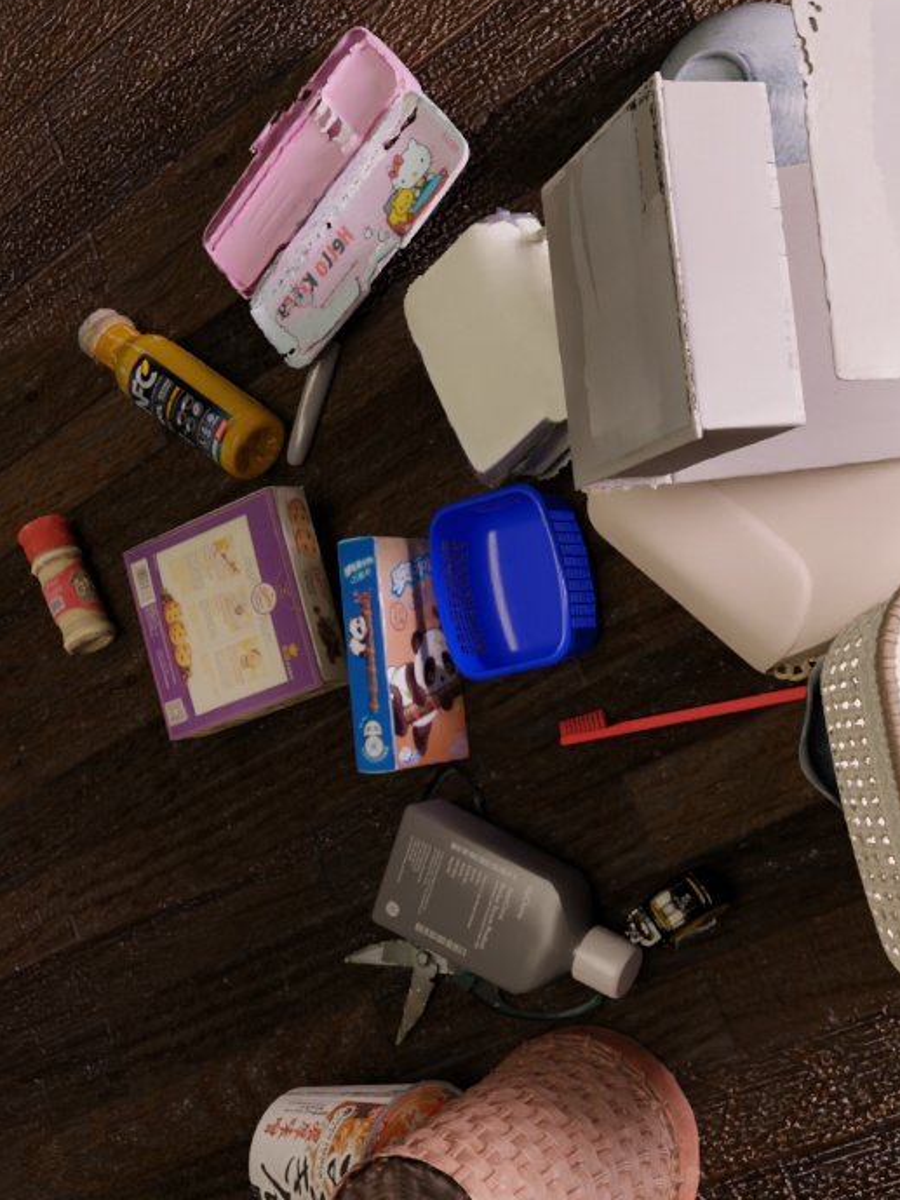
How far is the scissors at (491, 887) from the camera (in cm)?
107.4
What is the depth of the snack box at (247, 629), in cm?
111.9
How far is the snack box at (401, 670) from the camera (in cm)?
105.2
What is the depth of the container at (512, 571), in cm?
102.4
